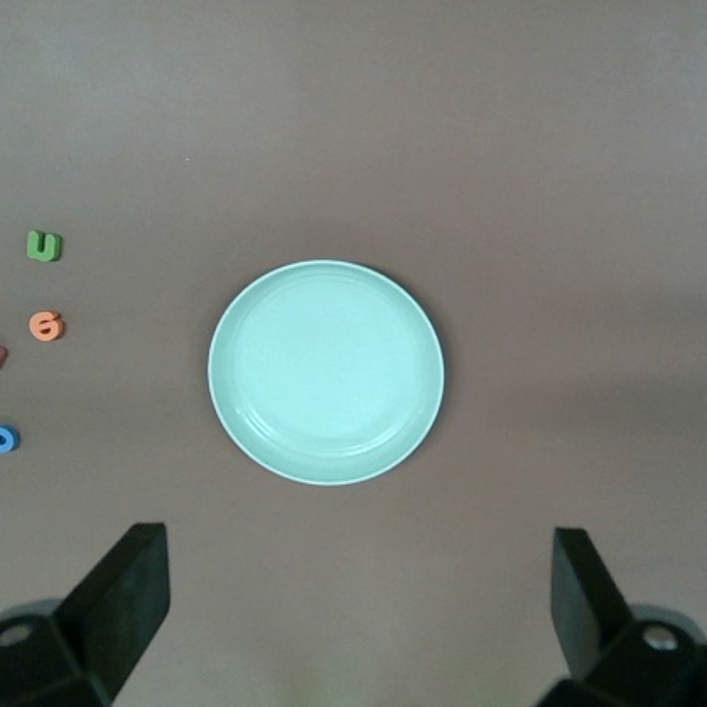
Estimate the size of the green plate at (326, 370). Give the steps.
Actual span ≈ 19.9 cm
Edge pixels: (208, 372), (444, 372)
Span in the image = 444 - 208 = 236 px
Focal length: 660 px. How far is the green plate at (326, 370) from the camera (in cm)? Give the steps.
Depth = focal length · actual span / span in the image = 660 · 19.9 / 236 = 55.7 cm
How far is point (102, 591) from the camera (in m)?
0.12
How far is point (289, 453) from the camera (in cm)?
58.1
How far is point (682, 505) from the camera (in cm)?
59.4
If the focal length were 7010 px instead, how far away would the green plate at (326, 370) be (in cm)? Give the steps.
Depth = focal length · actual span / span in the image = 7010 · 19.9 / 236 = 591.1 cm
